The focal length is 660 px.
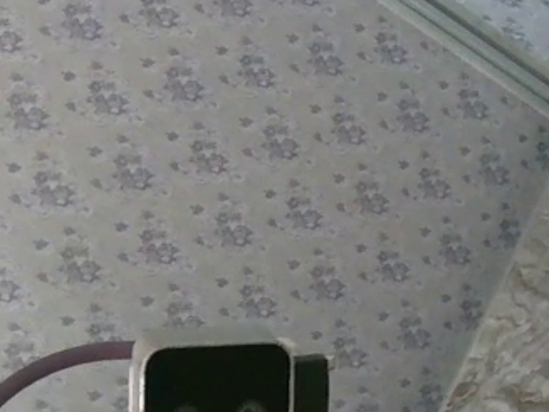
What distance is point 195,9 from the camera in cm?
75.1

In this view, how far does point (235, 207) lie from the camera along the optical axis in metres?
0.754

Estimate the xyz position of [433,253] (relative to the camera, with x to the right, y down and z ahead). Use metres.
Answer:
(0.197, 0.058, 0.821)

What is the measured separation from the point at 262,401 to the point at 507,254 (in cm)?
73.3

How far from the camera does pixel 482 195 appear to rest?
2.767 feet

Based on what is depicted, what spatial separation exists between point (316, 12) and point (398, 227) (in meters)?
0.278

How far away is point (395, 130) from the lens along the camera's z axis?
0.813 meters

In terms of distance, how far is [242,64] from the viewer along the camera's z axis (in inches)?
30.07

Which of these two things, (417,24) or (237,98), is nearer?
(237,98)

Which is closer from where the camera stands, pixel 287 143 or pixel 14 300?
pixel 14 300

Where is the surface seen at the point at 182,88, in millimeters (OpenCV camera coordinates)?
(-105, -134, 743)

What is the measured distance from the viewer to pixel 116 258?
2.343 feet

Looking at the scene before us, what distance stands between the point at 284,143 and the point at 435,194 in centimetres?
20.4

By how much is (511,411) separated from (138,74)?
0.520m

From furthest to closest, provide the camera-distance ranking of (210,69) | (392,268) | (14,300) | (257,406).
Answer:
(392,268) > (210,69) > (14,300) > (257,406)

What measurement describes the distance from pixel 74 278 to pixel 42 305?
0.143 ft

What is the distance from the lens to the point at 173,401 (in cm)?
17.4

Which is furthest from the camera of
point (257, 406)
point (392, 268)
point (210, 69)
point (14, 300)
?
point (392, 268)

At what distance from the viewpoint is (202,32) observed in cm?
75.2

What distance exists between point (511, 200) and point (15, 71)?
0.619 m

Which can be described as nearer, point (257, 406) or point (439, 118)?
point (257, 406)

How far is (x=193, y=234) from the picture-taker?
739mm

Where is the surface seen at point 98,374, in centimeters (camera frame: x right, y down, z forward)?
(-19.2, 18.3, 70.5)
